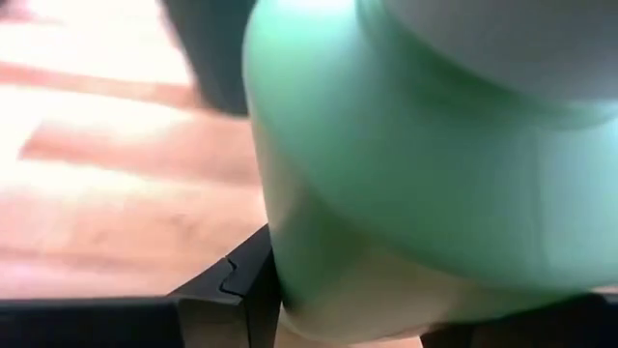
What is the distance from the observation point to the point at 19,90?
15.8 centimetres

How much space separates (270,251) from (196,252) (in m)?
0.077

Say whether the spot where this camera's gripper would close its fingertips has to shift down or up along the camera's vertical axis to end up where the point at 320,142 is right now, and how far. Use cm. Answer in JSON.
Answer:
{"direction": "up", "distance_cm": 2.3}

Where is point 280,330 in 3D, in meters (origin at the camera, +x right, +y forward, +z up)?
(-0.015, 0.130, -0.065)

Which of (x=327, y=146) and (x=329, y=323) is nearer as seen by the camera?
(x=327, y=146)

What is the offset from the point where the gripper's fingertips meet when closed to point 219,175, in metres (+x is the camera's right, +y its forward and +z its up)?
(-0.058, 0.047, 0.018)

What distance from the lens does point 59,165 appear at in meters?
0.147

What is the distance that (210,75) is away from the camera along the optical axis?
0.161 metres

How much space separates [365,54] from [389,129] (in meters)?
0.011

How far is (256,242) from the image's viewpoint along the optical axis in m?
0.083

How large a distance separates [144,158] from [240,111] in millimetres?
54

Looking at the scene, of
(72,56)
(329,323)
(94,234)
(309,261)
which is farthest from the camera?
(72,56)

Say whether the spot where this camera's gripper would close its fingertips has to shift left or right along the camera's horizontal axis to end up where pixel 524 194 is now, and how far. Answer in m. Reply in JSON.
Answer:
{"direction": "right", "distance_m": 0.018}

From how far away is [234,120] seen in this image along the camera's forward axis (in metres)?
0.169

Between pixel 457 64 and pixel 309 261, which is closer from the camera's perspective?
pixel 457 64

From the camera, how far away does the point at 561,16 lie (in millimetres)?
39

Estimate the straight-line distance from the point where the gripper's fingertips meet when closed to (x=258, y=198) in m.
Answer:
0.060

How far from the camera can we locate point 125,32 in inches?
7.09

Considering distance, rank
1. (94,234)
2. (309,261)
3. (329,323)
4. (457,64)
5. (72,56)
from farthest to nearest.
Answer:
(72,56), (94,234), (329,323), (309,261), (457,64)

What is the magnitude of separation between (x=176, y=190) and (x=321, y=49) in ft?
0.414

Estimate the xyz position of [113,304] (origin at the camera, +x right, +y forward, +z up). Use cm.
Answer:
(-2.2, 3.4, -1.5)

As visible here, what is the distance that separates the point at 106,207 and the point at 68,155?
0.112 ft

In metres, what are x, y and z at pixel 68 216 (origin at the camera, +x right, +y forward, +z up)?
(-0.111, 0.139, -0.019)

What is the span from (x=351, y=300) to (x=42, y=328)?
49 mm

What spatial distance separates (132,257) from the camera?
136 millimetres

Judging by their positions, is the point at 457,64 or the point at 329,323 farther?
the point at 329,323

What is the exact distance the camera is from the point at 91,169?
0.486ft
